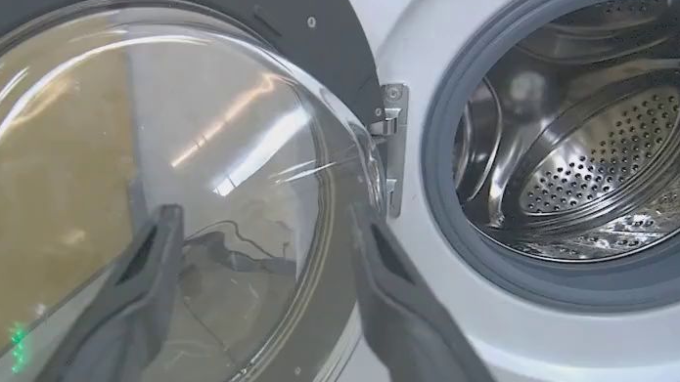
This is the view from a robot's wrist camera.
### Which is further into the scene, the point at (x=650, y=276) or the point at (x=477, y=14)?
the point at (x=650, y=276)

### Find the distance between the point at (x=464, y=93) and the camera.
~46.7 cm

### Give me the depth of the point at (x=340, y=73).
~37.5 cm

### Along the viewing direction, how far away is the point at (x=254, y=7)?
~29.2 cm

